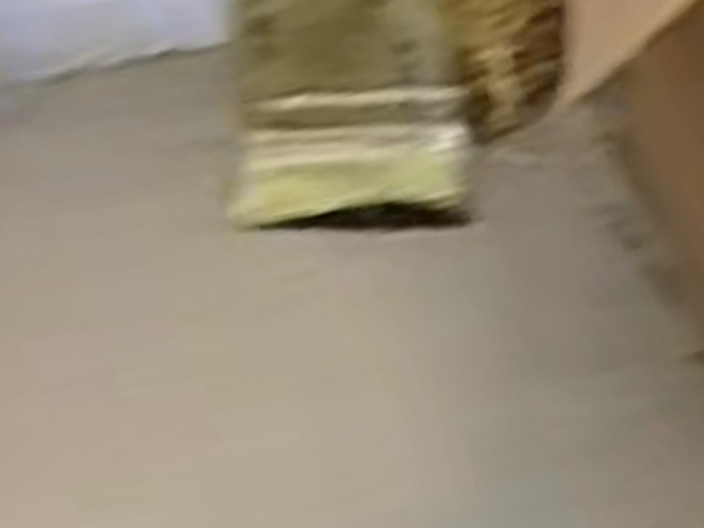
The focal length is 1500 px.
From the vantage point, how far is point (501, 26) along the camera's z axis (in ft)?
3.103

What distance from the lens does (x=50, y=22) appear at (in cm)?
117.1

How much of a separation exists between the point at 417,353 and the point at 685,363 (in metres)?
0.141

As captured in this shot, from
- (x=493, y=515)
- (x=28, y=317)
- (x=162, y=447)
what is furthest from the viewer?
(x=28, y=317)

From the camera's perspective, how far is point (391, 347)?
31.62 inches

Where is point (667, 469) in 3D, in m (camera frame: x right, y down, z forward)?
(0.148, 0.097, 0.700)

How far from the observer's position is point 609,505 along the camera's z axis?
68.2 cm

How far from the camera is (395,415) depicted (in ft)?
2.476

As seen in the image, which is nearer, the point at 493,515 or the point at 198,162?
the point at 493,515

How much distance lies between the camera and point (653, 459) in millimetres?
709

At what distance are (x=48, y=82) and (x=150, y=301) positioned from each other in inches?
9.16

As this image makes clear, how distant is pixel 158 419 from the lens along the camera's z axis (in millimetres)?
789

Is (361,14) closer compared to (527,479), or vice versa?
(527,479)

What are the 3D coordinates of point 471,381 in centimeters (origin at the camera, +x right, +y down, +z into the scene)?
(6.1, 6.0, 76.9)

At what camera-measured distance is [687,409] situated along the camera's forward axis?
2.420ft

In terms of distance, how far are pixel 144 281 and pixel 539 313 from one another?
0.233 m

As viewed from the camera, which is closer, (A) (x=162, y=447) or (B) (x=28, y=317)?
(A) (x=162, y=447)

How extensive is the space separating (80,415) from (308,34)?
0.904 feet

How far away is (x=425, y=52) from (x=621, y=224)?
168 mm

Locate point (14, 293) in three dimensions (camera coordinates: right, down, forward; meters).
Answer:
(-0.192, 0.017, 0.881)

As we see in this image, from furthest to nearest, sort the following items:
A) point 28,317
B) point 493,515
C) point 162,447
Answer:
1. point 28,317
2. point 162,447
3. point 493,515

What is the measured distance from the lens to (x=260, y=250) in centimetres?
88.8

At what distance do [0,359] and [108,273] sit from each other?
8.3 cm
